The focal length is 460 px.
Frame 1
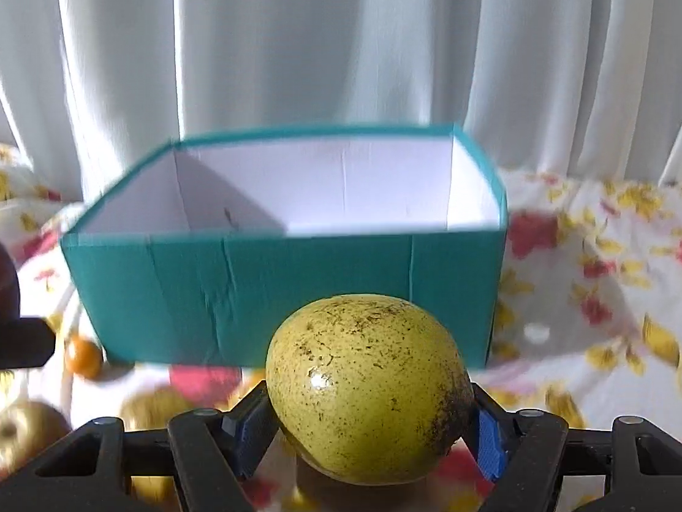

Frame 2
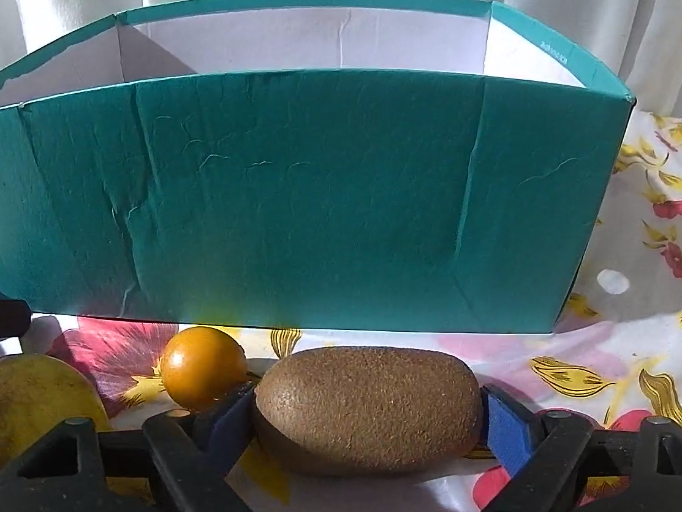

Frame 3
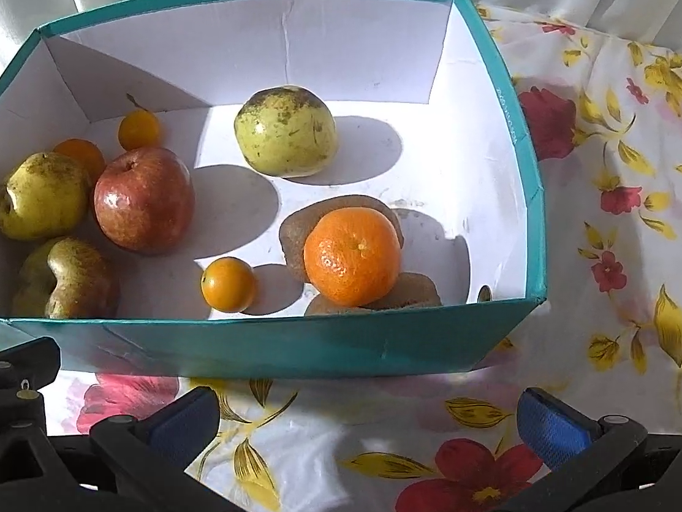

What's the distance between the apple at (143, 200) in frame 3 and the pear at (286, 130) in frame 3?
8.7 centimeters
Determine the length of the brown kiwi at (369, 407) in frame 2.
6.2 centimeters
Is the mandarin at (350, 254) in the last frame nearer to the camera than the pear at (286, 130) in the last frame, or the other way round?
the mandarin
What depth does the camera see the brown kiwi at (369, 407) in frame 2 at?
11.4 centimeters
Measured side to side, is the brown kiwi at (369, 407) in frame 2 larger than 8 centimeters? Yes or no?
no
